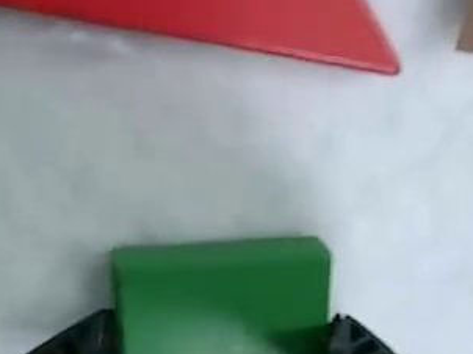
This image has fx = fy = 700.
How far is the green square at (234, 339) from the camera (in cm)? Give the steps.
True size ≈ 3.3 cm
Opposite edges: (123, 347), (325, 334)
Size in the image = √((325 − 123)² + (347 − 334)²) = 202 px
Depth = focal length × true size ÷ size in the image = 700 × 3.3 ÷ 202 = 11.4 cm
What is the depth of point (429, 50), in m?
0.107
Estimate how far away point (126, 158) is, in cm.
11.0
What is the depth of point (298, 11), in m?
0.096
